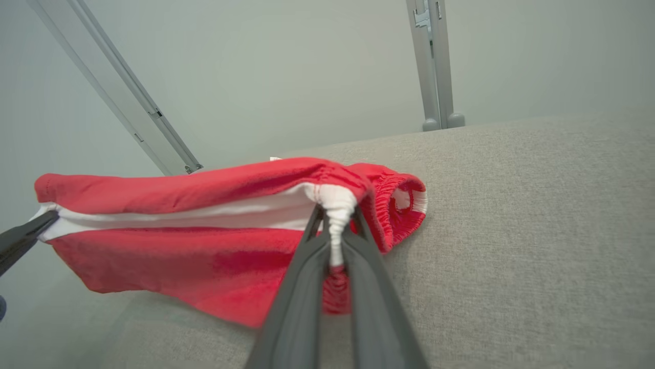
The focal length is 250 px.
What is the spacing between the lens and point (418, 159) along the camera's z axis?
1.016 ft

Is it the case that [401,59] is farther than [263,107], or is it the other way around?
[263,107]

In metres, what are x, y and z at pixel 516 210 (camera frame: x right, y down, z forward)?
(0.156, 0.022, 0.203)

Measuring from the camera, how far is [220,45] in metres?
0.70

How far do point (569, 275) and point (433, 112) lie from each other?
0.56 meters

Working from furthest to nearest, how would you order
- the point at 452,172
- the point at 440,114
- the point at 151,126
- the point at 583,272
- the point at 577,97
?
the point at 151,126 > the point at 440,114 > the point at 577,97 > the point at 452,172 > the point at 583,272

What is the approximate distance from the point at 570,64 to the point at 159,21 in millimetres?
1007

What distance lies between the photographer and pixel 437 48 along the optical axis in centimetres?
55.0

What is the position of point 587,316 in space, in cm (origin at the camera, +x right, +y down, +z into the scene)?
(14.8, 7.6, 13.5)

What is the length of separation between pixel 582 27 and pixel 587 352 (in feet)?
1.82

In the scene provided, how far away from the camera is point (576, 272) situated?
0.15 metres

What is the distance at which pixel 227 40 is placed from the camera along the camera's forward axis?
68.6 centimetres

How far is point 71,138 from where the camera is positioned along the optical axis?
70.7cm

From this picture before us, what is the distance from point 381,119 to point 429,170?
0.44 meters

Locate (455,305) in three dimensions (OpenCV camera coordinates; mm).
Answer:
(85, 81, 165)

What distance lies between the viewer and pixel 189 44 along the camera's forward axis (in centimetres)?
72.9

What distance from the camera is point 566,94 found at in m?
0.48

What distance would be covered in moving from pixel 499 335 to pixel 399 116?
603mm

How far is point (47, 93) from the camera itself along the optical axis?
0.67 metres

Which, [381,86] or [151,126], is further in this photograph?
[151,126]

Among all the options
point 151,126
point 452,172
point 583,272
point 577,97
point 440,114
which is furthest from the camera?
point 151,126

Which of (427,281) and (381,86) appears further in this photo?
(381,86)

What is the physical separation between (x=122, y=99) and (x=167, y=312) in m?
0.92
